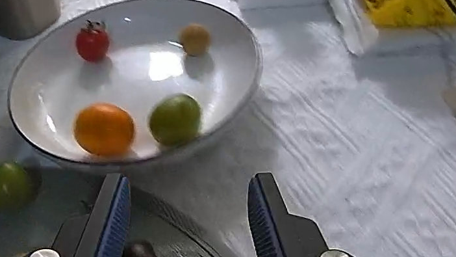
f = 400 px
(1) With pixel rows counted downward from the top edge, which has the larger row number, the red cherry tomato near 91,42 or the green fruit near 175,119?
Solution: the green fruit
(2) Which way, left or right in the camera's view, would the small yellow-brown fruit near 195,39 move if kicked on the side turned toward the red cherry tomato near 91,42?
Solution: right
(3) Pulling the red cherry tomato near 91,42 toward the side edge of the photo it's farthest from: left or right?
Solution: right
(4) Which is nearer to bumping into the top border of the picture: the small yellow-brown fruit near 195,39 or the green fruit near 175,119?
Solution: the small yellow-brown fruit
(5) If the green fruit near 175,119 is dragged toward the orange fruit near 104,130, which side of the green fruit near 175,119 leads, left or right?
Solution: left
